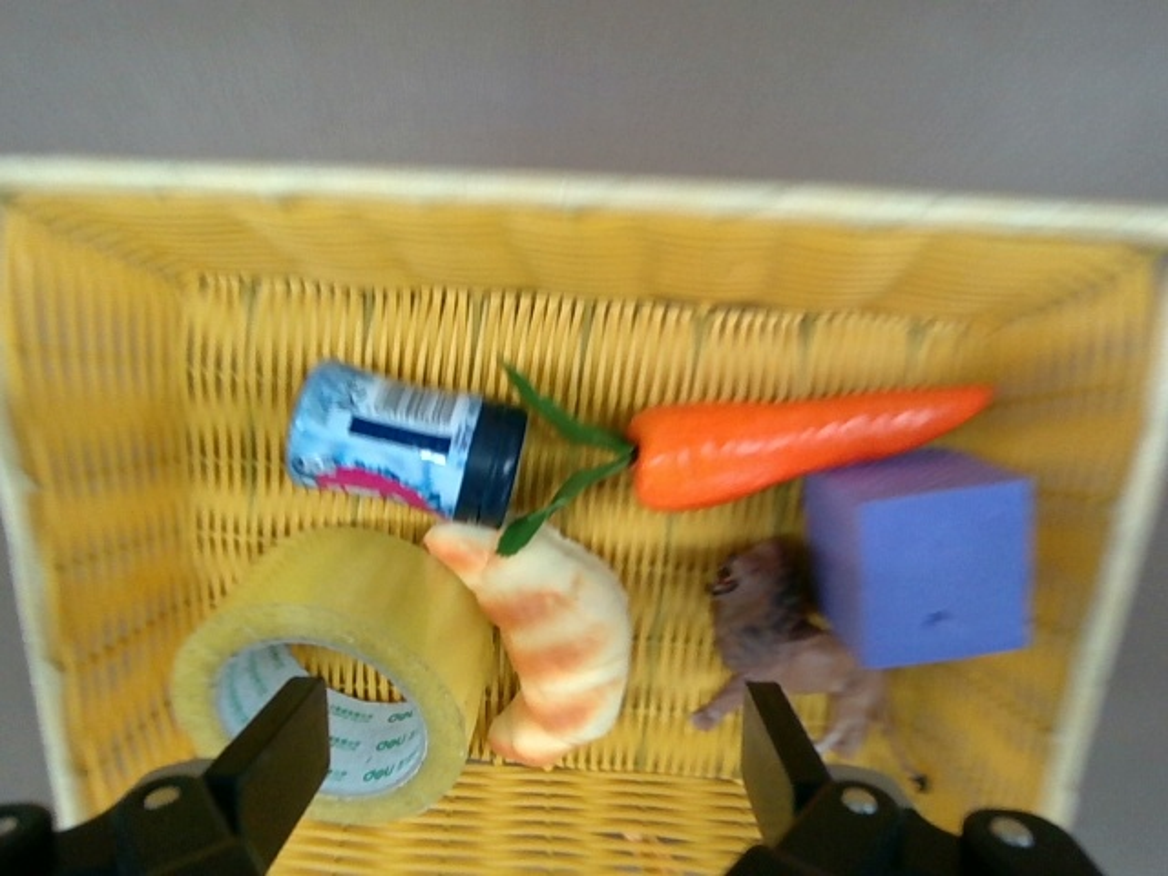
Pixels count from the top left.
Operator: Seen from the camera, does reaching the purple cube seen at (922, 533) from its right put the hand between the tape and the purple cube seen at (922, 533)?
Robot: no
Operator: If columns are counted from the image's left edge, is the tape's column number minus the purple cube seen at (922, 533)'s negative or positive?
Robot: negative
